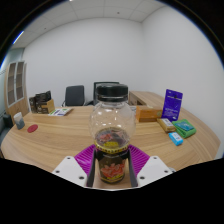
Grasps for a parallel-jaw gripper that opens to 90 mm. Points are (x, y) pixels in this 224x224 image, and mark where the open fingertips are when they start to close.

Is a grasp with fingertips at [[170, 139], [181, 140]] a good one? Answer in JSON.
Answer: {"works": true}

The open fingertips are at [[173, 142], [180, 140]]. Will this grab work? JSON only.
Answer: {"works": true}

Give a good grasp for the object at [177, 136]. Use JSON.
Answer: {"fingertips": [[173, 145], [184, 142]]}

